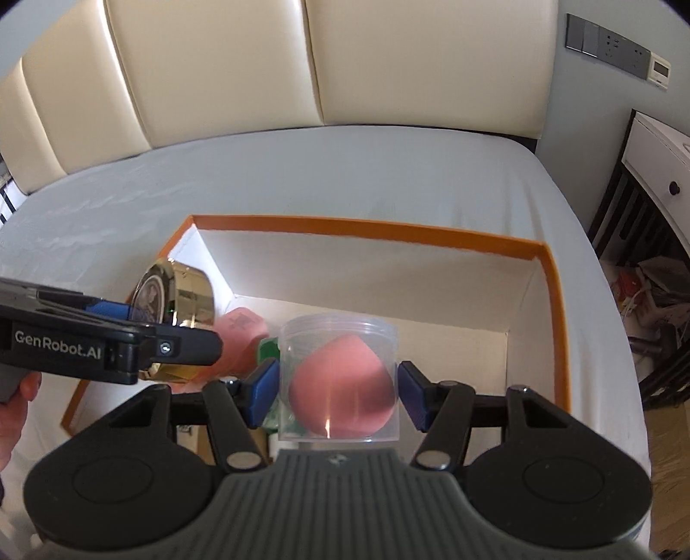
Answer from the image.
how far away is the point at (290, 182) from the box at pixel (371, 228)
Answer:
29.9 centimeters
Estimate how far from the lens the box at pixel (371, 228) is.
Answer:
22.4 centimeters
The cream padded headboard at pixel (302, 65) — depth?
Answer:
50.2 centimeters
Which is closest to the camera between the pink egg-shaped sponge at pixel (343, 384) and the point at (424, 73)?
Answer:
the pink egg-shaped sponge at pixel (343, 384)
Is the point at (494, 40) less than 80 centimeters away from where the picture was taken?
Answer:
yep
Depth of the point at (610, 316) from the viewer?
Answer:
27.1 centimeters
